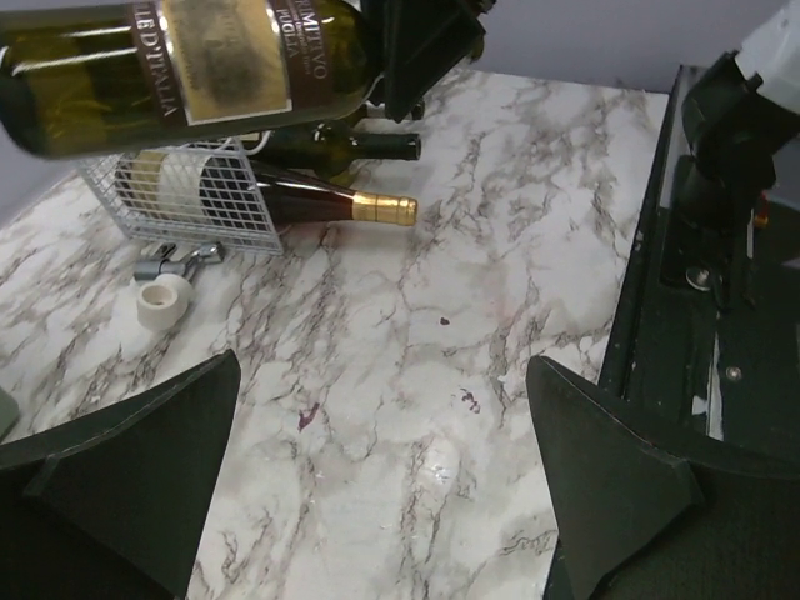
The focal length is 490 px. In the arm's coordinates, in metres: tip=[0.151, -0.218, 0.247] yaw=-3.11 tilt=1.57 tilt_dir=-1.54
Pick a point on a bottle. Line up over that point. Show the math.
Bottle: pixel (189, 64)
Going straight down, the gripper lands at: (437, 558)
Offset right in the image ~ -0.106 m
Offset up in the image ~ 0.183 m
Image right, in the arm's axes = (cos(yaw), sin(yaw)) = (cos(-3.11), sin(-3.11)) = (-1.000, -0.032)
Image up, in the arm's axes = (-sin(yaw), cos(yaw)) = (0.032, -1.000)
Move = offset right * image right + offset up * image up = -0.106 * (-1.000, -0.032) + 0.183 * (0.032, -1.000) = (0.112, -0.180) m
Target = tip + move = (0.151, -0.218) + (0.112, -0.180) = (0.263, -0.398) m
Distance to move = sqrt(0.112**2 + (-0.180)**2) = 0.212 m
Lined up to begin with (within 0.02 m)? 0.212 >= 0.02, so no
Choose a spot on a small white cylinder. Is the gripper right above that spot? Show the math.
Small white cylinder: pixel (164, 301)
Going straight down, the gripper lands at: (437, 558)
Offset right in the image ~ -0.240 m
Offset up in the image ~ 0.212 m
Image right, in the arm's axes = (cos(yaw), sin(yaw)) = (cos(-3.11), sin(-3.11)) = (-1.000, -0.032)
Image up, in the arm's axes = (-sin(yaw), cos(yaw)) = (0.032, -1.000)
Move = offset right * image right + offset up * image up = -0.240 * (-1.000, -0.032) + 0.212 * (0.032, -1.000) = (0.247, -0.204) m
Target = tip + move = (0.151, -0.218) + (0.247, -0.204) = (0.398, -0.422) m
Distance to move = sqrt(0.247**2 + (-0.204)**2) = 0.320 m
Lined up (within 0.02 m)? 0.320 >= 0.02, so no
